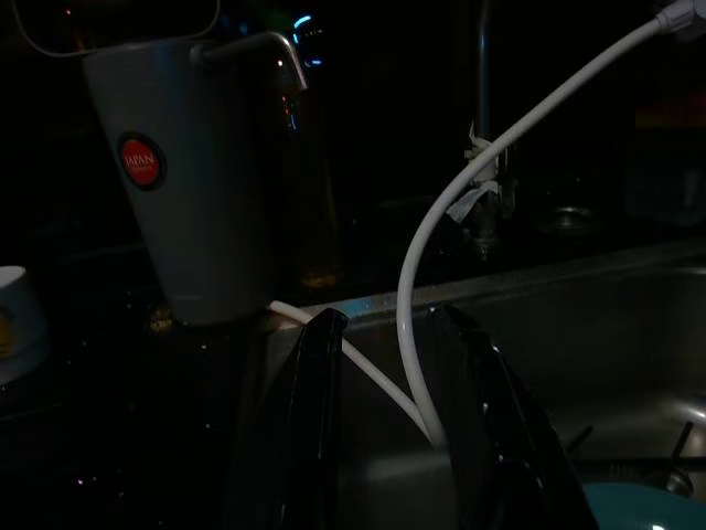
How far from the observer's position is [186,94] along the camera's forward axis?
34.6 centimetres

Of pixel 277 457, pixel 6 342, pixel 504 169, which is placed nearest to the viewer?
pixel 277 457

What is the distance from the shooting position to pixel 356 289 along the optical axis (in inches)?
18.82

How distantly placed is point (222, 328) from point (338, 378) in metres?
0.370

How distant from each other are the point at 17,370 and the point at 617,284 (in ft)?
1.896

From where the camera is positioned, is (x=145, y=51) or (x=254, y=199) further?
(x=254, y=199)

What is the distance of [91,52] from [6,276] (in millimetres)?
203

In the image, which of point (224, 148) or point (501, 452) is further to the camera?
point (224, 148)

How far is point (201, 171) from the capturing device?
0.370 meters

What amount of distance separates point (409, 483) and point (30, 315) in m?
0.410

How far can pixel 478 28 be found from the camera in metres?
0.425

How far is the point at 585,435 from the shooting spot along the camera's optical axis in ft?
1.690

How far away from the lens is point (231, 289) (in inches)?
16.31

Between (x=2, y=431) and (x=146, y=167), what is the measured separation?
0.219 meters

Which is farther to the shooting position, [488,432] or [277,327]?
[277,327]

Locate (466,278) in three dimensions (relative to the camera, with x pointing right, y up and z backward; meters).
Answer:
(0.120, -0.019, -0.485)

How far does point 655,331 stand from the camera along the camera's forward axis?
49.0 cm

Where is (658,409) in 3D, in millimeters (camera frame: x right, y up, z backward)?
(352, -172, -516)

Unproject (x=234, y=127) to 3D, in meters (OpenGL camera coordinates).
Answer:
(-0.104, 0.115, -0.381)

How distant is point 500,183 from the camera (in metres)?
0.446

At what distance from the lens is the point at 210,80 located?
35.2 centimetres

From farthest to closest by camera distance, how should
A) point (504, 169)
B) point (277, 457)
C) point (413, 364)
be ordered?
point (504, 169) > point (413, 364) > point (277, 457)

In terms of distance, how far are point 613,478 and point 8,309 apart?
0.601 metres
